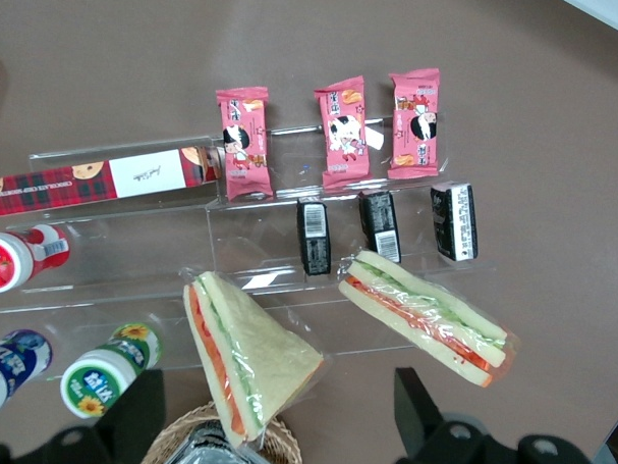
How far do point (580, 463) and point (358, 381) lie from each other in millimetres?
505

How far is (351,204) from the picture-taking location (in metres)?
0.505

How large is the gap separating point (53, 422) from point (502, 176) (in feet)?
2.376

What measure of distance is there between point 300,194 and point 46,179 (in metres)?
0.285

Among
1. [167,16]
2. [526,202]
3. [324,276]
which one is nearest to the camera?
[324,276]

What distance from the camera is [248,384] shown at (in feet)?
1.002

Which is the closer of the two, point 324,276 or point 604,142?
point 324,276

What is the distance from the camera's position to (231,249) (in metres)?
0.527

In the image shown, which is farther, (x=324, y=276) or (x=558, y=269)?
(x=558, y=269)

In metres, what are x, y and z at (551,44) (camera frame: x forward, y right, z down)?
(0.494, 0.306, -0.237)

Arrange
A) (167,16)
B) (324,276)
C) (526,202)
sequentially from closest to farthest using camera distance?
(324,276) < (167,16) < (526,202)

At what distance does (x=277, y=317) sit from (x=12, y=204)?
336 millimetres

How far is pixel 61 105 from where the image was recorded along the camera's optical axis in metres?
0.501

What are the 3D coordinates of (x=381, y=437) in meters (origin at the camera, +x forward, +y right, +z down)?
(0.575, 0.107, 0.305)

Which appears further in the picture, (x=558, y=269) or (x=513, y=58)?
(x=558, y=269)

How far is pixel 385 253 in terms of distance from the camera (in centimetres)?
38.7

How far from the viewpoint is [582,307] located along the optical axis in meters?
0.546

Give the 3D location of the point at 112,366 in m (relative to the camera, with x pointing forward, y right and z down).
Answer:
(0.310, -0.157, 0.108)

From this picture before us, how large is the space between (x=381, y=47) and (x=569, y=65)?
24.2 centimetres

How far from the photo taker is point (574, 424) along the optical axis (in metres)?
0.573

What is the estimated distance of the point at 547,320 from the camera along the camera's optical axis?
549 millimetres

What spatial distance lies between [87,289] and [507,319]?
58.7 cm

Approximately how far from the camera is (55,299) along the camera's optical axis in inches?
21.19
